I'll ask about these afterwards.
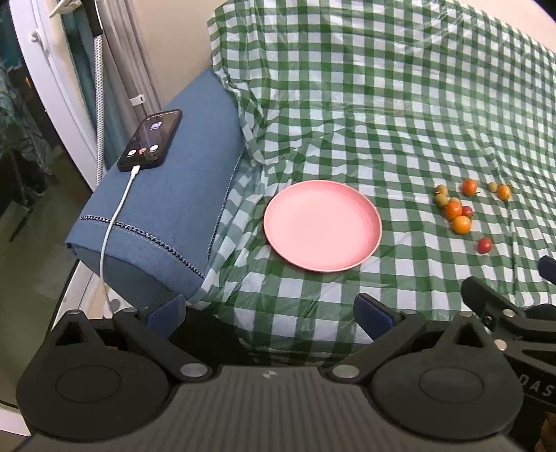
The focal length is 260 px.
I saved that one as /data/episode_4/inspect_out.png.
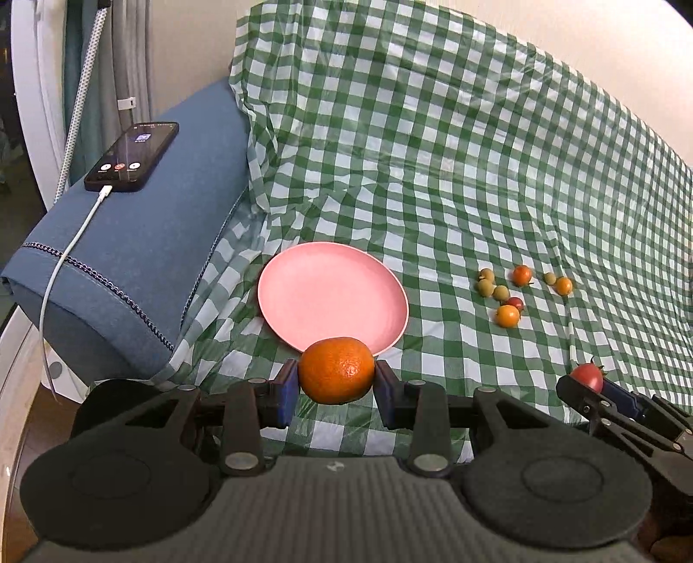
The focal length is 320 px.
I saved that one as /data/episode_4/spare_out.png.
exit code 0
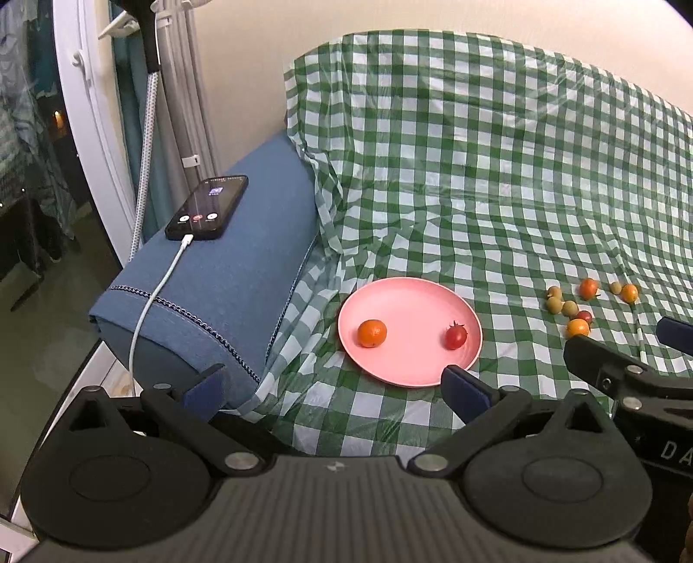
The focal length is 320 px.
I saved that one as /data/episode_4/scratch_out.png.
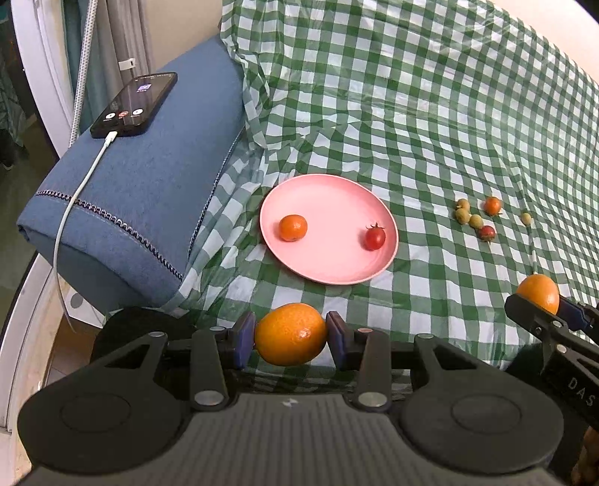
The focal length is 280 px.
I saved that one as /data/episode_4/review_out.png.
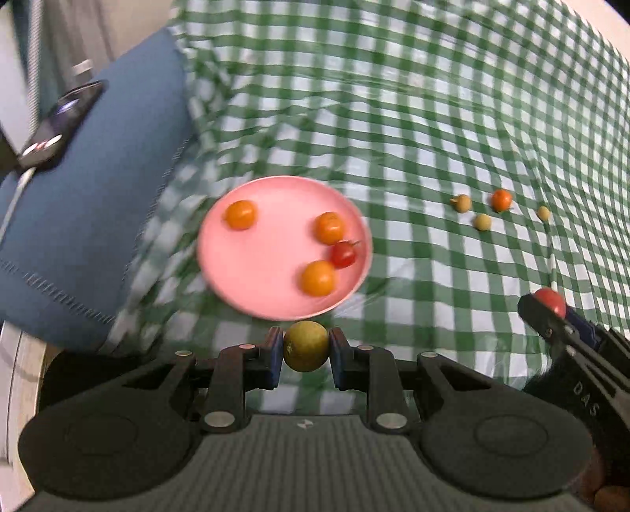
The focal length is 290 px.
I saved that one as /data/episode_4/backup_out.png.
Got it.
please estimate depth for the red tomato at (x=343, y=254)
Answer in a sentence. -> The camera is separated from the red tomato at (x=343, y=254) by 32.9 cm.
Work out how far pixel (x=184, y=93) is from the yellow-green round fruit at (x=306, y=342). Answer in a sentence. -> The vector from pixel (x=184, y=93) to the yellow-green round fruit at (x=306, y=342) has a length of 40.5 cm.
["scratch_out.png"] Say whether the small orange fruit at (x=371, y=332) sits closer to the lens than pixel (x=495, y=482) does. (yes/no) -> no
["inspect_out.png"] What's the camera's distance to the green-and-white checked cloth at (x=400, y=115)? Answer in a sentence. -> The scene depth at the green-and-white checked cloth at (x=400, y=115) is 61.8 cm.
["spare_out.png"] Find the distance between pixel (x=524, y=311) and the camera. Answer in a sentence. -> Measured from the camera, pixel (x=524, y=311) is 50.1 cm away.
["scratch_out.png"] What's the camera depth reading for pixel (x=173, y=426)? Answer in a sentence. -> The photo places pixel (x=173, y=426) at a depth of 6.9 cm.
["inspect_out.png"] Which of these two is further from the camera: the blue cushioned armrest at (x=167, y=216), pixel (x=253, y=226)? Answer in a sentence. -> Of the blue cushioned armrest at (x=167, y=216) and pixel (x=253, y=226), the one with the larger depth is pixel (x=253, y=226).
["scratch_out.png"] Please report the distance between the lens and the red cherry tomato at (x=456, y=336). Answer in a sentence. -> The red cherry tomato at (x=456, y=336) appears at a camera distance of 40.4 cm.
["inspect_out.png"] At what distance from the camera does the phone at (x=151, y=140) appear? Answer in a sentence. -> Looking through the camera, the phone at (x=151, y=140) is about 35.5 cm away.
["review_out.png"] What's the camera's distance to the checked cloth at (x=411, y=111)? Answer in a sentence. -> Relative to the camera, the checked cloth at (x=411, y=111) sits at a depth of 60.0 cm.
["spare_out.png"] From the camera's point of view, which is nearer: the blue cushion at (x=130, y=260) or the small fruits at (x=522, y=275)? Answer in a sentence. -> Between the blue cushion at (x=130, y=260) and the small fruits at (x=522, y=275), the lens is nearest to the blue cushion.
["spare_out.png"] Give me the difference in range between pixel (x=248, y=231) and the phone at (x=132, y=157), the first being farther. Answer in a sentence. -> The additional distance from the camera to pixel (x=248, y=231), beyond the phone at (x=132, y=157), is 17.6 cm.
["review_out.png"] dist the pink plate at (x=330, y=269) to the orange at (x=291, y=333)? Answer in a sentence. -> The pink plate at (x=330, y=269) and the orange at (x=291, y=333) sit about 24.5 cm from each other.
